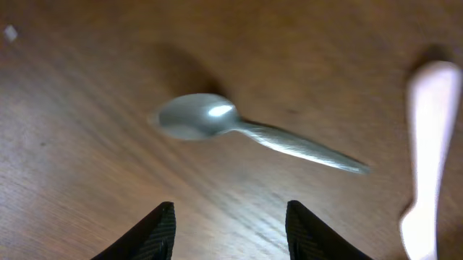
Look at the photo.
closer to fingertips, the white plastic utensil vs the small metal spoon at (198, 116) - The small metal spoon.
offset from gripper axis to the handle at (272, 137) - Right 2.4 centimetres / up 0.8 centimetres.
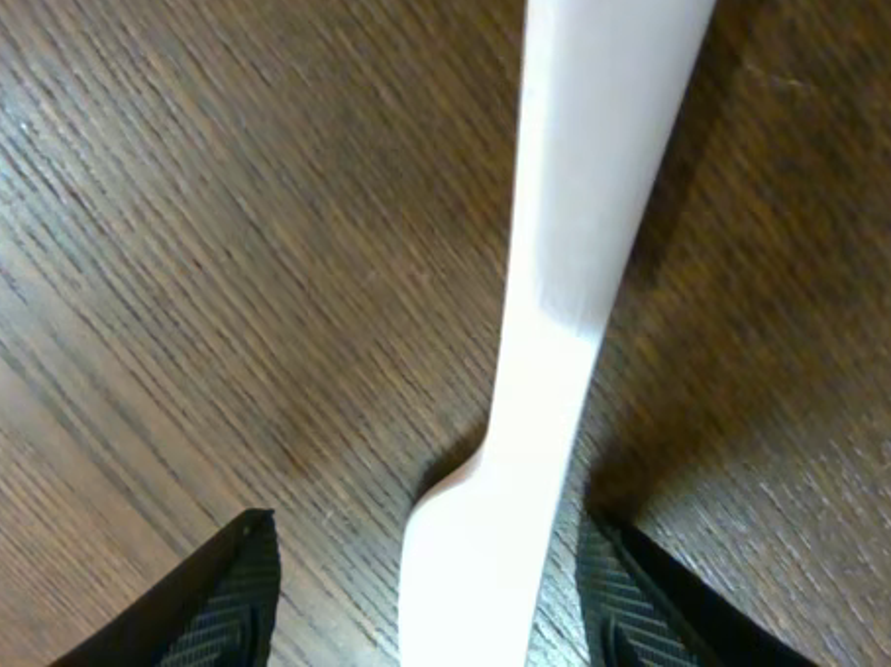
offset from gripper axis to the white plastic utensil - Right 2.1 centimetres / up 7.1 centimetres.
